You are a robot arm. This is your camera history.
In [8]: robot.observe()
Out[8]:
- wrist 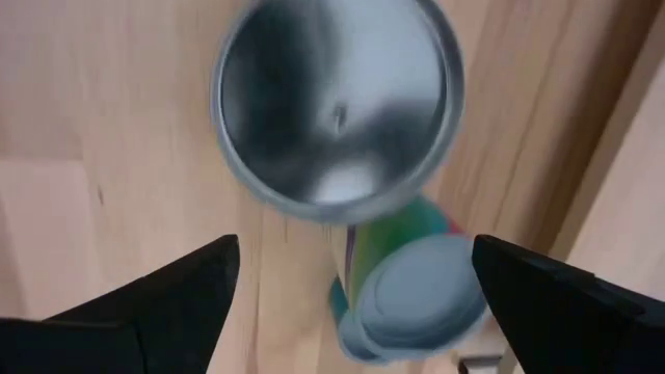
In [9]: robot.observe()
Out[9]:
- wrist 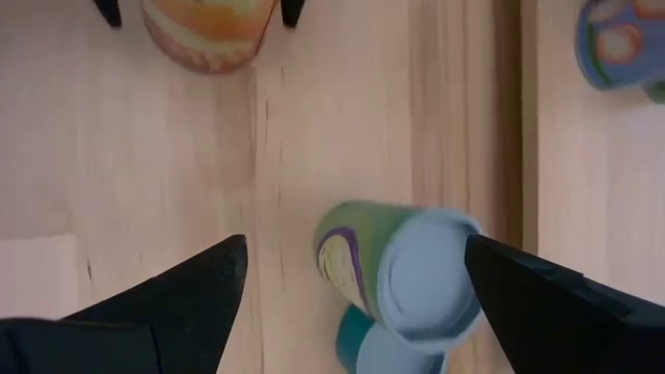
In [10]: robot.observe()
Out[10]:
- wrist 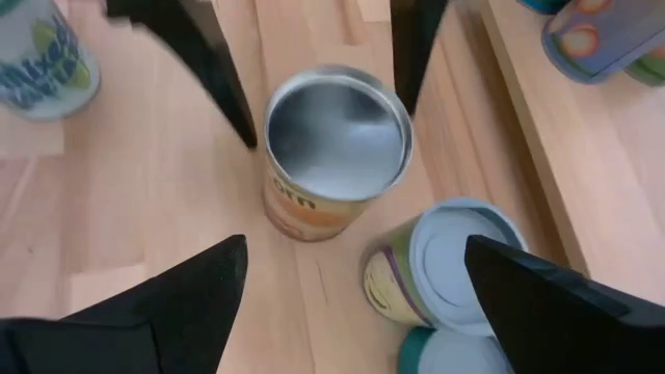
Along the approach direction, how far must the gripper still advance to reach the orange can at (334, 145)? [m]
0.040
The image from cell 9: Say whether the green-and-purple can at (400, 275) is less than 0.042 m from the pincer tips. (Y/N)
N.
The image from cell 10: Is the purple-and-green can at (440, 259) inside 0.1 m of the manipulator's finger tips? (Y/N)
Y.
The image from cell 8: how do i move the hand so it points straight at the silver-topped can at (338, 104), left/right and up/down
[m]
0.008 to the left / 0.044 up
